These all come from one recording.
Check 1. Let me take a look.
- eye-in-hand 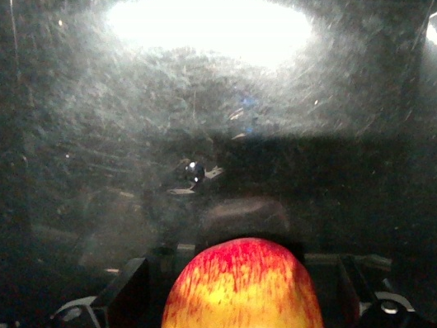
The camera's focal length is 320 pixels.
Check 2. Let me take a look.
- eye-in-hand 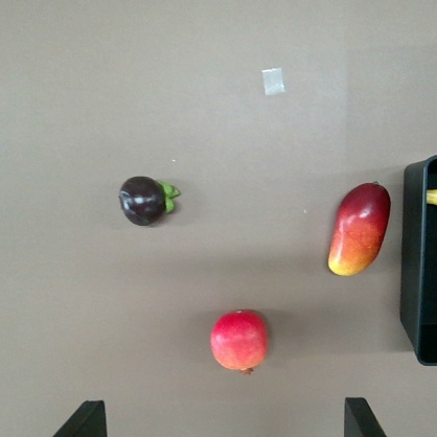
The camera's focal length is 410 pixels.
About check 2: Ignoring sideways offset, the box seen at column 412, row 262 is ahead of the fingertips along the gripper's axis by 32.7 cm.
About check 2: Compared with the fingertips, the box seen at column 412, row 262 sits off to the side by 20.2 cm to the right.
